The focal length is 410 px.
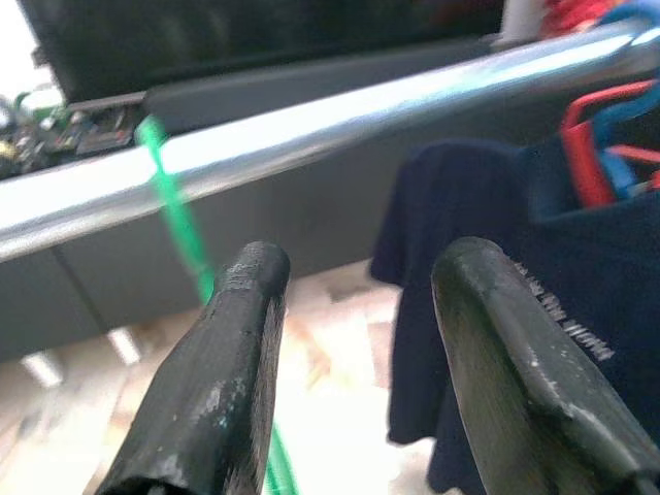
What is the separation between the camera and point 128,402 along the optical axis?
0.98m

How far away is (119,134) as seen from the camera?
2.564ft

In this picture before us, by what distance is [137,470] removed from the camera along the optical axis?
0.07 metres

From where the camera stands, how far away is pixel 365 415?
3.036 ft

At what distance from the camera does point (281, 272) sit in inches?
4.26

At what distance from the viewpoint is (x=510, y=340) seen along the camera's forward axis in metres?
0.06

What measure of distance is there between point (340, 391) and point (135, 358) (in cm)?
53.6

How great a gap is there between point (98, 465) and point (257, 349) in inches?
40.92

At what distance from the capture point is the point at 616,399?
6.3 cm

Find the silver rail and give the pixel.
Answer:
(340, 113)

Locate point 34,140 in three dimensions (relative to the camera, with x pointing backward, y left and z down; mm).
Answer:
(-765, 548, -205)

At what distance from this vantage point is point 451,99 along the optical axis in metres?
0.17

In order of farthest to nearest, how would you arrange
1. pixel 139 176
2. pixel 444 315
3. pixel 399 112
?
pixel 399 112
pixel 139 176
pixel 444 315

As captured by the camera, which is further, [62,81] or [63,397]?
[63,397]

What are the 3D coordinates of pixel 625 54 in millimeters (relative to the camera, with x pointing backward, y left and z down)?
(-204, -149, -98)

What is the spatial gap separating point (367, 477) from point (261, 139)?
0.85 metres

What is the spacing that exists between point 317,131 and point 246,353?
0.11 m

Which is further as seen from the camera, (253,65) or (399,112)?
(253,65)
